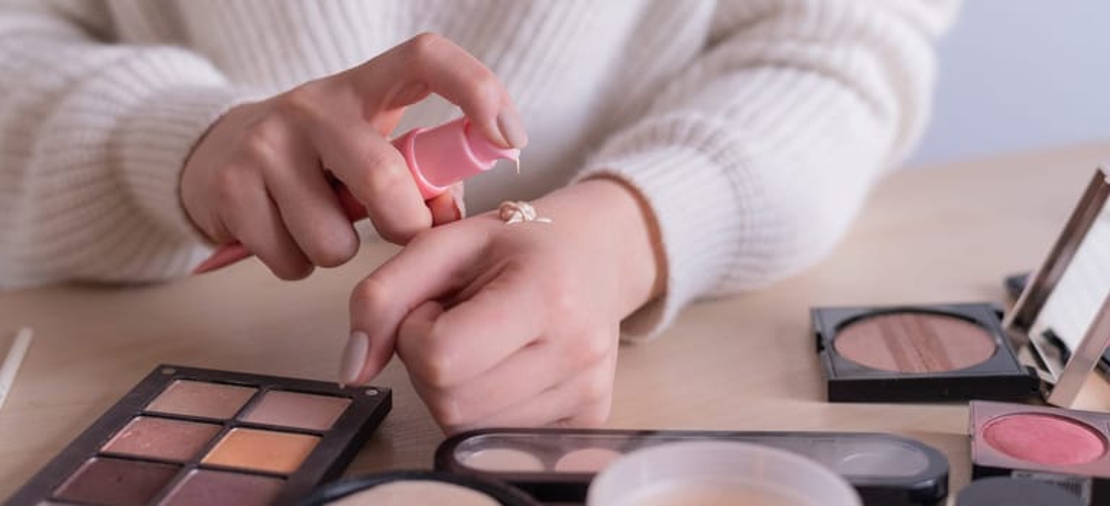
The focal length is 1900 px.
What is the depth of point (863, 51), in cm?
81.5
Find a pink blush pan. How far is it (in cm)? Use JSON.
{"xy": [1045, 440], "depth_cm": 59.9}
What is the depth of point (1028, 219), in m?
0.86
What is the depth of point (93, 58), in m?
0.77
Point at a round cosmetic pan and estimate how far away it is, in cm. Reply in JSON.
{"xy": [914, 341], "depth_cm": 68.5}
